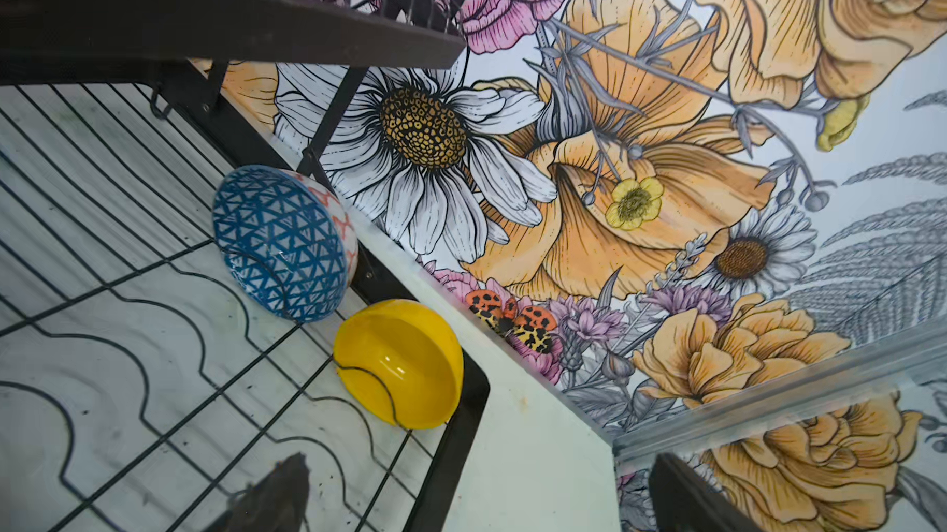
After mirroring the image top-to-bottom, is the blue geometric bowl located at (278, 238) on the left or right side? left
Is the claim 'the dish rack located at (160, 389) is not on the left side of the photo' correct? no
